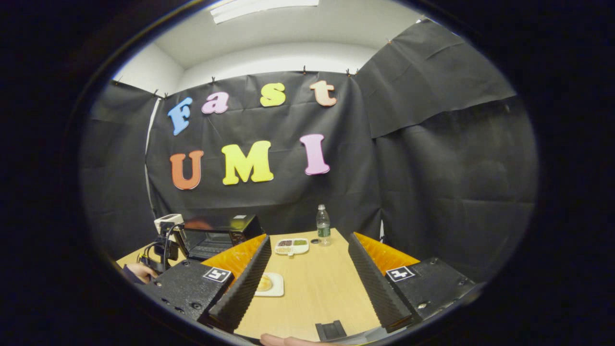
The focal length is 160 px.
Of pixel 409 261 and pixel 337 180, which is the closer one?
pixel 409 261

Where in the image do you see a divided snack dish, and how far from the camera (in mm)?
(291,246), 665 mm

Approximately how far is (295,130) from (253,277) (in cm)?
103.5

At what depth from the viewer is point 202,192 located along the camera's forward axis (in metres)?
0.888

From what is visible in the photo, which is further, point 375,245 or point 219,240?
point 219,240

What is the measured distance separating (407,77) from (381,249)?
0.960m

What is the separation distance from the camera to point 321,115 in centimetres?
104.9

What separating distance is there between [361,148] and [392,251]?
1.035 m

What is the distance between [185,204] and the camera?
85.4 cm

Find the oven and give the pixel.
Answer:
(211, 238)

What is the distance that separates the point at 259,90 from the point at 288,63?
51.5 cm

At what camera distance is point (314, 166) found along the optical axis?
3.294 ft

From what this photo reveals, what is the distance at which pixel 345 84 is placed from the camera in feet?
3.486

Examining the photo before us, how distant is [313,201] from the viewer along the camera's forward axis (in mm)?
1001

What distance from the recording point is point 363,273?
0.306 ft

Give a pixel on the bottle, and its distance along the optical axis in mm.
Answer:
(323, 225), 663 mm

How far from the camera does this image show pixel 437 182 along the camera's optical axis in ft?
1.705

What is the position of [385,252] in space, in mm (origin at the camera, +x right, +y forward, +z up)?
(62, 99, -70)

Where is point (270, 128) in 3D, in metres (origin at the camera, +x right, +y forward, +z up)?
(-0.267, 1.006, 0.375)

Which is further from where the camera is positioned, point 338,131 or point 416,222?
point 338,131
